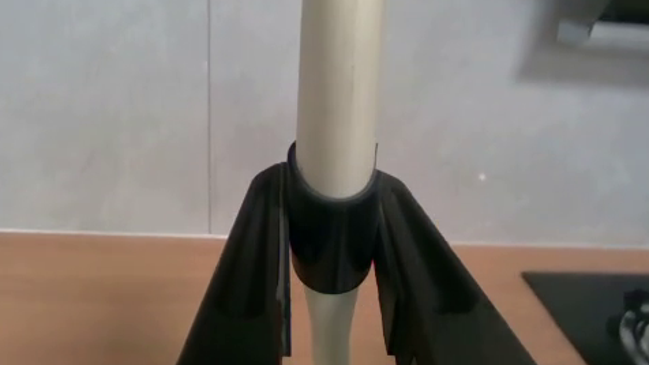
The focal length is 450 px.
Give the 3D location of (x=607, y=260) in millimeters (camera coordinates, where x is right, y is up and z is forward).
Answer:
(508, -142, 805)

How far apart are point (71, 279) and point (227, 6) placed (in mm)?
396

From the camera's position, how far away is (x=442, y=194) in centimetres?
71.2

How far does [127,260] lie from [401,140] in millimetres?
425

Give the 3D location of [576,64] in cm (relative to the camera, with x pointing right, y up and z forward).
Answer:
(34.1, 16.0, 61.9)

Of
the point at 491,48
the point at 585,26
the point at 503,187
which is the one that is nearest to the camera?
the point at 585,26

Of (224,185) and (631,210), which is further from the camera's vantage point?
(631,210)

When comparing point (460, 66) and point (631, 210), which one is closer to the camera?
point (460, 66)

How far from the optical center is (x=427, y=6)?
54.6 cm

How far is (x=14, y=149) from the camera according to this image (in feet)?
1.852

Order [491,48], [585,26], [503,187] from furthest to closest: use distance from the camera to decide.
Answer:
[503,187] > [491,48] > [585,26]

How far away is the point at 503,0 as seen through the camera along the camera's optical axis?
0.557 meters

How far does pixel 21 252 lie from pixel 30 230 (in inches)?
3.38

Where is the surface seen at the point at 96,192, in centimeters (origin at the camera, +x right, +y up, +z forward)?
(-33.8, -1.5, 62.0)

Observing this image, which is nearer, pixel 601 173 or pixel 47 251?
pixel 47 251

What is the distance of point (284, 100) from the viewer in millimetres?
586

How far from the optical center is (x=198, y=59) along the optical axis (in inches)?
21.24

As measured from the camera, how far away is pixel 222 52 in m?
0.540

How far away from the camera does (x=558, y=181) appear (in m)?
0.735

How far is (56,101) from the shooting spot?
1.769 feet

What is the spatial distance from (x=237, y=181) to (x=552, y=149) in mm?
485

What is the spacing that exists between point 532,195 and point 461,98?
0.787 feet

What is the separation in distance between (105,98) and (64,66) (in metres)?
0.059
